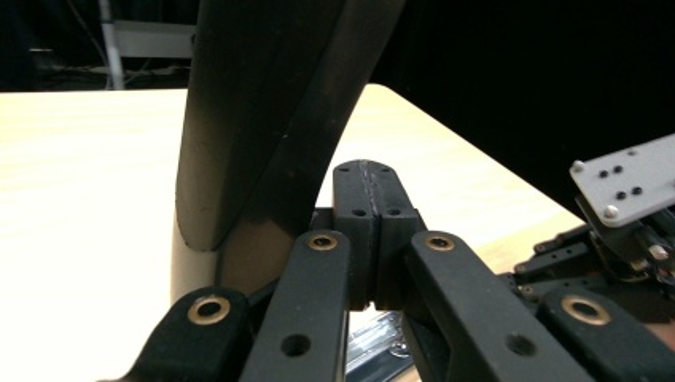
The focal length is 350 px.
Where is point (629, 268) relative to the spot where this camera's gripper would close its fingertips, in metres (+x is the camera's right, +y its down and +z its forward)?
(0.161, 0.043, 0.089)

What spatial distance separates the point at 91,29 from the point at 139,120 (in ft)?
4.974

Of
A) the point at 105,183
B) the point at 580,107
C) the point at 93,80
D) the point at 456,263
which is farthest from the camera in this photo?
the point at 93,80

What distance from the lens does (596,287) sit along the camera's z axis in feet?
0.693

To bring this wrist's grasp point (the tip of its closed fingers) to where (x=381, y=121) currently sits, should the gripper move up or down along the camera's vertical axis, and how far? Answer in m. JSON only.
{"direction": "up", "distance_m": 0.114}

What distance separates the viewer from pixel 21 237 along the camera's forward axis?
261 millimetres

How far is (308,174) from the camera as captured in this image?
0.265ft

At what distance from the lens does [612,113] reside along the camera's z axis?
75.9cm

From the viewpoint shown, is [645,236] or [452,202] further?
[452,202]

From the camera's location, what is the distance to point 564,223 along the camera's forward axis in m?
0.430

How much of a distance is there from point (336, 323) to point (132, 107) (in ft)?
1.588

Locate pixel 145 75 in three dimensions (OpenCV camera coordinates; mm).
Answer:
(-970, -585, 1734)

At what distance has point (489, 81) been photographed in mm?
926

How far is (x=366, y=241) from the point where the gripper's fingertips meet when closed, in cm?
3.0

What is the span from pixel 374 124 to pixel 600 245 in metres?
0.372

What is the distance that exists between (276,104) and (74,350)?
0.231 m

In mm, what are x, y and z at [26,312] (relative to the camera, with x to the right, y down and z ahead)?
(-199, 78, 219)

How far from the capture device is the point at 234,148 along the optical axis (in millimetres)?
75

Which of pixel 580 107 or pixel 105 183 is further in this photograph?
pixel 580 107

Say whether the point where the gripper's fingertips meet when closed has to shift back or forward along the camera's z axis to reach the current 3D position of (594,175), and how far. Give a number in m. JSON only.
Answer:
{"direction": "forward", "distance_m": 0.091}

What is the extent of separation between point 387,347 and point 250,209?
0.671ft

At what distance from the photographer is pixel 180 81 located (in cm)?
177.1

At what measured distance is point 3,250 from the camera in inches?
9.82

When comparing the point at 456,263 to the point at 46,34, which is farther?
the point at 46,34

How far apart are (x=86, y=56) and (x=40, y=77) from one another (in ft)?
0.728

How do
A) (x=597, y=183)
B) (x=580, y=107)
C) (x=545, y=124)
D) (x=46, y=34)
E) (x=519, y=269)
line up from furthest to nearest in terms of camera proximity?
(x=46, y=34) → (x=545, y=124) → (x=580, y=107) → (x=519, y=269) → (x=597, y=183)

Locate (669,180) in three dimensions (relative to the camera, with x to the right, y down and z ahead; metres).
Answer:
(0.174, -0.006, 0.180)
